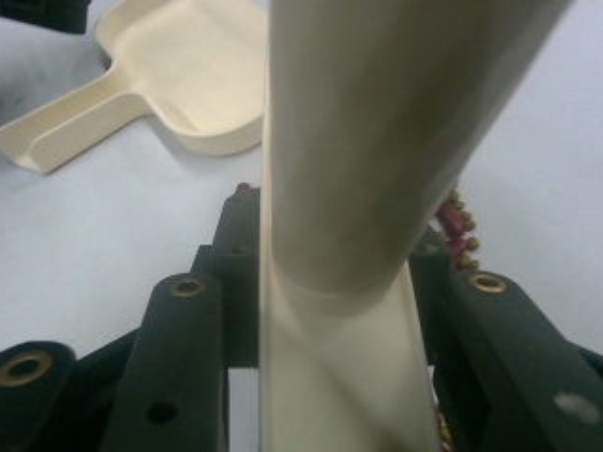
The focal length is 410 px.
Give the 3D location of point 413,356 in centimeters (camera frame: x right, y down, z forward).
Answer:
(1.9, 2.3, 7.1)

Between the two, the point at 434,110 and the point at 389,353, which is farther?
the point at 389,353

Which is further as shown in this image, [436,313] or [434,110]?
[436,313]

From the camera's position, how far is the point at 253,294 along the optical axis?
81 millimetres

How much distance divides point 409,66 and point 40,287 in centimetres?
20.0

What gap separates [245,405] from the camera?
138mm

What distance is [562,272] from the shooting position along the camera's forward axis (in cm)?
15.4

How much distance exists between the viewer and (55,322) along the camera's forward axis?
0.173 metres

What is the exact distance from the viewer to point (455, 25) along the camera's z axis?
0.127ft

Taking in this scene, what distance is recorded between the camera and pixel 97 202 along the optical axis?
0.208 metres

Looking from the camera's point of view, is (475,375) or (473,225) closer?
(475,375)

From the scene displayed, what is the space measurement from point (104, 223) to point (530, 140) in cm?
20.5

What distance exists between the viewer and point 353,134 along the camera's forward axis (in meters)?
0.050

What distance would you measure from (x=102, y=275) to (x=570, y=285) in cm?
19.0

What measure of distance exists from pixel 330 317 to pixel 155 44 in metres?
0.271

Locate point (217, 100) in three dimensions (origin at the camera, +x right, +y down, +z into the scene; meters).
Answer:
(-0.049, -0.073, 0.236)

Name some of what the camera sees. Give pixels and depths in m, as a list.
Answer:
- brush handle (357, 189): 0.056 m

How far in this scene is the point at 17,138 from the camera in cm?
22.3
